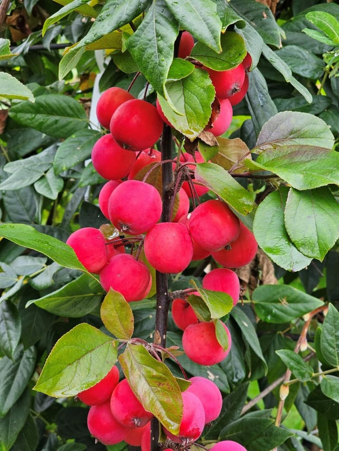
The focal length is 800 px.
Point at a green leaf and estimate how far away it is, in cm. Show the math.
Location: (153, 386)
Opposite edges: (127, 344), (178, 431)
Apparent size = √((178 − 127)² + (431 − 344)²) = 101 px
Real size ≈ 6.4 cm
Depth = focal length × real size ÷ apparent size = 800 × 6.4 ÷ 101 = 50.7 cm
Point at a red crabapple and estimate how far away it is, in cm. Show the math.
Location: (134, 207)
Opposite edges: (120, 230), (149, 184)
Apparent size = √((149 − 120)² + (230 − 184)²) = 54 px
Real size ≈ 3.7 cm
Depth = focal length × real size ÷ apparent size = 800 × 3.7 ÷ 54 = 54.8 cm
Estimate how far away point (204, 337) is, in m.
0.57
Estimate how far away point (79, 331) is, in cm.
51.7
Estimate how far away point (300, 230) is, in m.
0.48
